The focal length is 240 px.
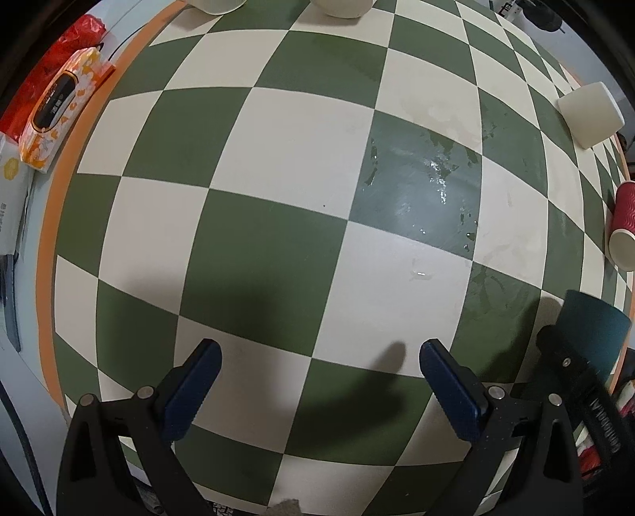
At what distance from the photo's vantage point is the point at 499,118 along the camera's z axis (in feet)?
0.416

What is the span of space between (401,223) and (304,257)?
5.5cm

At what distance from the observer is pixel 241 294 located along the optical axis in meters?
0.124

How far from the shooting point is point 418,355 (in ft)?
0.413

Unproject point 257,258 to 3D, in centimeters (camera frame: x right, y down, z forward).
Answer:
(-3.2, -0.6, 12.4)

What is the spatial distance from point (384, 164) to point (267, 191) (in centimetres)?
6.7

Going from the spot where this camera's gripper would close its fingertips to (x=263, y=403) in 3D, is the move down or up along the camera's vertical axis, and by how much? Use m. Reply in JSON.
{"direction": "down", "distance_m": 0.043}

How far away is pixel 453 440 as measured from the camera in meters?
0.127

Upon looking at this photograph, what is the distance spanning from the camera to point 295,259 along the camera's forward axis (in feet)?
0.408

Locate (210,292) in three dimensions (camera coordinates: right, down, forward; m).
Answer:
(-0.060, 0.013, 0.124)

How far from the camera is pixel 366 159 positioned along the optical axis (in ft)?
0.410

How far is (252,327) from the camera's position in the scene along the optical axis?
124 mm

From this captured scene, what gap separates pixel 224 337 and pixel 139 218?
0.308ft

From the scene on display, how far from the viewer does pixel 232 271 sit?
4.87 inches

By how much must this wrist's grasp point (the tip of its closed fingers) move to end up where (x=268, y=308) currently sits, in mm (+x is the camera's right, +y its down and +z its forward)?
(-26, -14, -6)

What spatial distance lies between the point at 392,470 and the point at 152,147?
0.284 metres

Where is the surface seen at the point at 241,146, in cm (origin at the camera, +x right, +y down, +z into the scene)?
(-4.5, -7.1, 12.3)

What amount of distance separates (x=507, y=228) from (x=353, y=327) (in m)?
0.124

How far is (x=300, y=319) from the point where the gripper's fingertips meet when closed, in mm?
14

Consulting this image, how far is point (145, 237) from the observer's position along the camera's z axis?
122 mm

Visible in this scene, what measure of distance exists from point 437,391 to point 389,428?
61 mm

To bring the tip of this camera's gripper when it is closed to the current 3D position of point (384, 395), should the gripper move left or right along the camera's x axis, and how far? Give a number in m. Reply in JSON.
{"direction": "right", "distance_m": 0.038}
